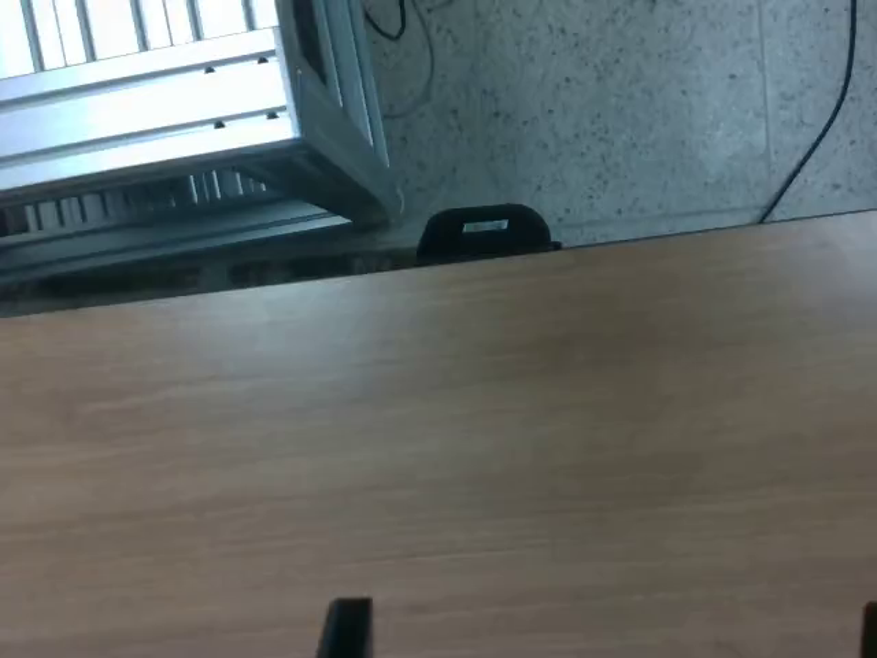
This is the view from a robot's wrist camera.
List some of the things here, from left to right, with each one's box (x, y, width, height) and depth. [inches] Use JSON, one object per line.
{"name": "metal radiator", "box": [0, 0, 402, 284], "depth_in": 17.6}
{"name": "black plastic part", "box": [417, 204, 145, 61], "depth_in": 32.9}

